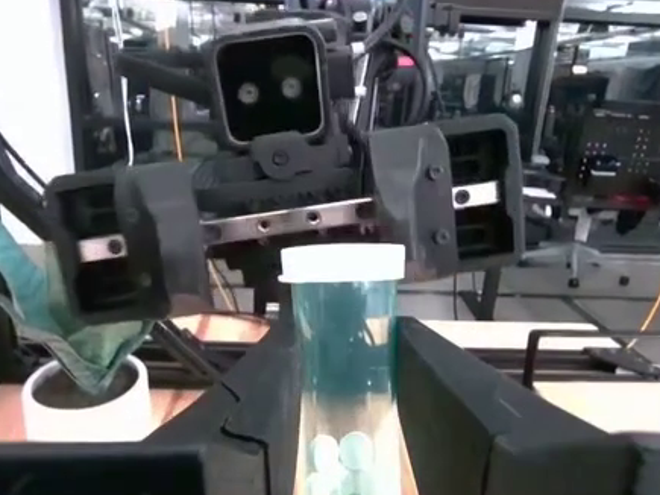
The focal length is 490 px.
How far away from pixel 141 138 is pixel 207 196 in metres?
3.809

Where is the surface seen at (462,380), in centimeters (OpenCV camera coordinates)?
(2.0, 2.0, 7.5)

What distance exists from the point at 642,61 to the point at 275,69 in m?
3.961

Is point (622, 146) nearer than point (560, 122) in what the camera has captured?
Yes

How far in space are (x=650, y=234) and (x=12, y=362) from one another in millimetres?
3741

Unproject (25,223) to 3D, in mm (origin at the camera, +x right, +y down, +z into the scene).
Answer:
(-293, -23, 455)

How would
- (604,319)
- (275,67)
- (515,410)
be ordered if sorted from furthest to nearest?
(604,319)
(275,67)
(515,410)

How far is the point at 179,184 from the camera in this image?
6.22 inches

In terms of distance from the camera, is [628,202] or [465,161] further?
[628,202]

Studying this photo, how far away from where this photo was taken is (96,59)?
3318 millimetres

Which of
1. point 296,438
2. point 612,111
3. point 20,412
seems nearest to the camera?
point 296,438

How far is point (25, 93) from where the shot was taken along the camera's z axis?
2.906 meters

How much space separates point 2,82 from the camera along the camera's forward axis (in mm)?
2722

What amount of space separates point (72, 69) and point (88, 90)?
20.4cm

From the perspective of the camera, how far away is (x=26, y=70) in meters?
2.879

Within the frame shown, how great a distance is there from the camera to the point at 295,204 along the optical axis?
0.178m

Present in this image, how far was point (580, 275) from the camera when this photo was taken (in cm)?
328.1

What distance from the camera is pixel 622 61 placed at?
3362mm

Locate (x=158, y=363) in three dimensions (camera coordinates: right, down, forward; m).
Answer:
(-0.190, 0.129, 0.533)

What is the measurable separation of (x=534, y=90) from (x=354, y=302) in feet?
12.193

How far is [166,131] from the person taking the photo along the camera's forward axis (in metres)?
3.606

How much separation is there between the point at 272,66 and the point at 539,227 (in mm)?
3478
